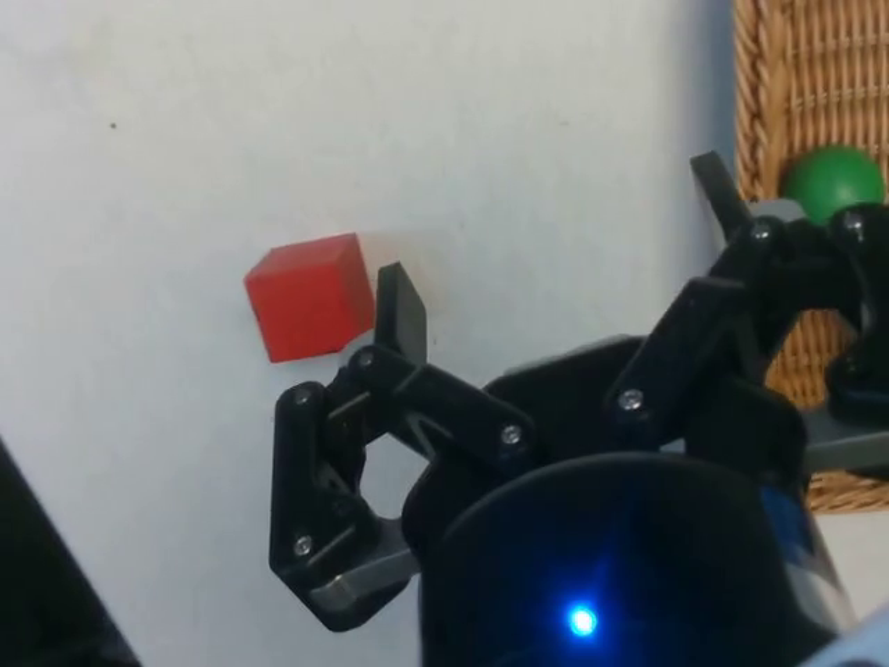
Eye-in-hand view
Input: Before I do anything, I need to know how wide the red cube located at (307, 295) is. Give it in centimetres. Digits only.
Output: 6.3
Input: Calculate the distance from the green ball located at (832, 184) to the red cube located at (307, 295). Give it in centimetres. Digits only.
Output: 24.5
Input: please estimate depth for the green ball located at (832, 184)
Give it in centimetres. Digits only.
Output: 36.8
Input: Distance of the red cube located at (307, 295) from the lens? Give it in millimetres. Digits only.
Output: 420
